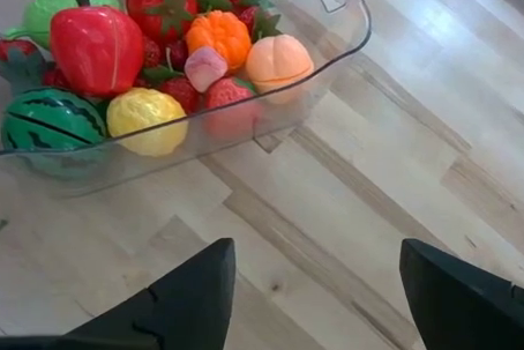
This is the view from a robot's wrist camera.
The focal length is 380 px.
### Relative to the strawberry near <177, 87>, which way is the tupperware near <315, 24> in the photo: right or left?
a) left
b) right
b

### in the picture, is the yellow fruit near <144, 109> down or up relative to the tupperware near <315, 24>?
a) up
b) down
b

### Which side of the image would the tupperware near <315, 24> move toward on its way to the yellow fruit near <144, 109>, the left or the right?
a) right
b) left
b

